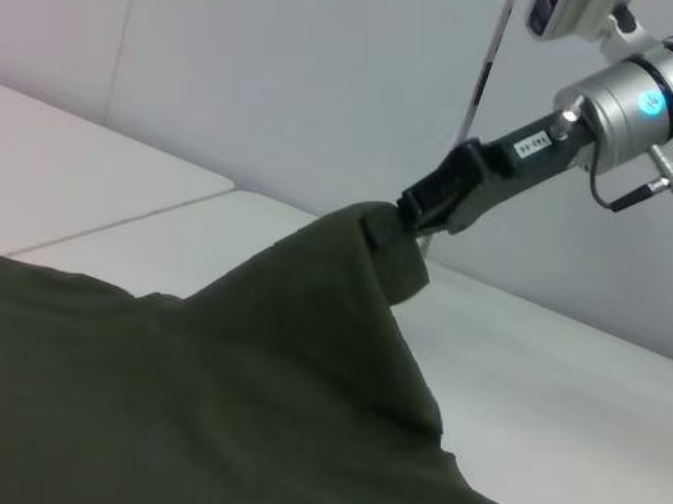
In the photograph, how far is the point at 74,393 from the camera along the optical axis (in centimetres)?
45.5

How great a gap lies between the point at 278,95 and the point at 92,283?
0.360 meters

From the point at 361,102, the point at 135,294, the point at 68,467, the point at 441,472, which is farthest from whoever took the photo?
the point at 361,102

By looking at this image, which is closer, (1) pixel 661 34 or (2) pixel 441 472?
(2) pixel 441 472

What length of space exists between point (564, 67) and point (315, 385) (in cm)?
40.8

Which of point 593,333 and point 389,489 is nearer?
point 389,489

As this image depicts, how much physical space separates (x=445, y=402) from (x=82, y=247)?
274mm

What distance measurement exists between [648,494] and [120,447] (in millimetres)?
314

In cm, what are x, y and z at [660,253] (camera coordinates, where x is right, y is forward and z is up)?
(28.3, 78.4, -0.1)

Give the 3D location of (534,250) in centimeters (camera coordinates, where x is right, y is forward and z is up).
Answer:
(18.1, 82.0, 0.1)

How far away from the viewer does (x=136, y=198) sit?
77.0 cm

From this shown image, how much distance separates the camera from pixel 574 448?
0.573m

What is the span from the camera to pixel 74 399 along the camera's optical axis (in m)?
0.449

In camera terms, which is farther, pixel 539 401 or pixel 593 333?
pixel 593 333

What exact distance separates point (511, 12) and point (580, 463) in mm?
401

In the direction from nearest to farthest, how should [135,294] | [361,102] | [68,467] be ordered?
[68,467]
[135,294]
[361,102]

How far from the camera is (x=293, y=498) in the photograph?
0.412m

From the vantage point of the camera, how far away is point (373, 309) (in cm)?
50.2

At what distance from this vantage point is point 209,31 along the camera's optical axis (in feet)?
2.884

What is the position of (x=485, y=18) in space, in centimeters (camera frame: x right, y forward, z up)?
(13.0, 78.1, 20.5)

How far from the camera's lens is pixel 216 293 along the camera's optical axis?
0.538 meters

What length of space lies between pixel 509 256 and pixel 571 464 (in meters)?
0.307

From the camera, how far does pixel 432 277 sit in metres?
0.814
